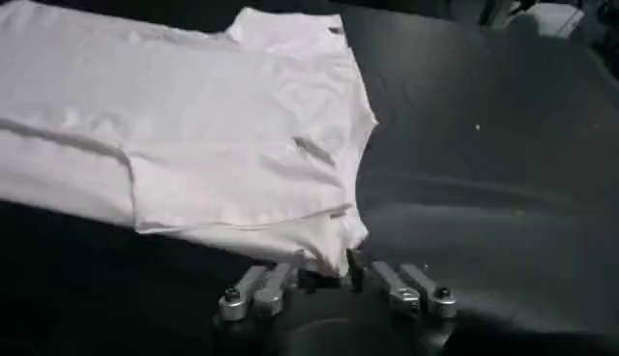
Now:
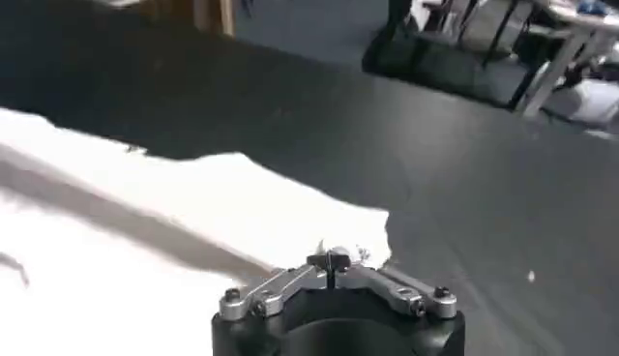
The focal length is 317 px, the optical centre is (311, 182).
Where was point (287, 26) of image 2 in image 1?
out of view
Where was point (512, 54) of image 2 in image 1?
out of view
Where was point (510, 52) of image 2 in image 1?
out of view
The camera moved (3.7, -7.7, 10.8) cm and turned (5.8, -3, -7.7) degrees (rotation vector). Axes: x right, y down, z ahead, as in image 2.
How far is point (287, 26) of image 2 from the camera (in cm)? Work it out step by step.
Match in image 1: out of view, so can't triangulate
Estimated depth ≈ 322.1 cm
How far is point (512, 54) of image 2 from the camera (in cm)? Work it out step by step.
Match in image 1: out of view, so can't triangulate
Estimated depth ≈ 316.1 cm
